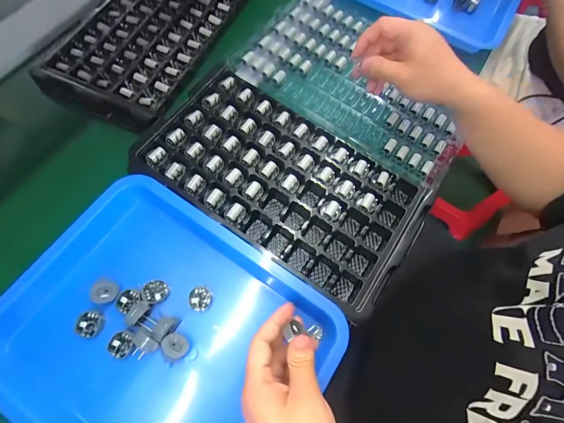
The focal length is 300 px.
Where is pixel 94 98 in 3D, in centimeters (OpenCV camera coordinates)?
(-27.4, -16.5, 44.4)

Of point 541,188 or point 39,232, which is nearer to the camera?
point 541,188

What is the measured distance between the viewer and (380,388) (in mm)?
401

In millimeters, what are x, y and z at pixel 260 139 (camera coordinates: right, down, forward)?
(-29, -100, 421)

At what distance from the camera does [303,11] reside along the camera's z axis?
0.518m

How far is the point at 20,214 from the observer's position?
103.6 centimetres

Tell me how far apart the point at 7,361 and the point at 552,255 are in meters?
0.539

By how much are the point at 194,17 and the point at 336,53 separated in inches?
9.78

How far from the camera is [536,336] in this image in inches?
9.12

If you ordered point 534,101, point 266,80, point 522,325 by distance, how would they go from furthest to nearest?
point 534,101 > point 266,80 > point 522,325

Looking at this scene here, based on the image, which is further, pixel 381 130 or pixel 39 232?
pixel 39 232

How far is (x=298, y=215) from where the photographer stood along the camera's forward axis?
15.95 inches

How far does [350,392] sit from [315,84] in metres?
0.446

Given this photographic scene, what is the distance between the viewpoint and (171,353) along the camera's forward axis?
31.8cm

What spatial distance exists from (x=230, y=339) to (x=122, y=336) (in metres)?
0.118

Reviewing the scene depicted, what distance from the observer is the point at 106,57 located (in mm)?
471

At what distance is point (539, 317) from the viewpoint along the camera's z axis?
23.2cm

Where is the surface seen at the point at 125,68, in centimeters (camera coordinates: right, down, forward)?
(-24.1, -22.0, 46.7)

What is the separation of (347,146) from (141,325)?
340 mm

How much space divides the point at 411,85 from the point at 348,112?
106mm

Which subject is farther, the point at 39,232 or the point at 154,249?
the point at 39,232

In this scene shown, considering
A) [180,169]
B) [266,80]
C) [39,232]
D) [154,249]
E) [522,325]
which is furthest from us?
[39,232]

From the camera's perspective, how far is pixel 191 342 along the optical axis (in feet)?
1.125
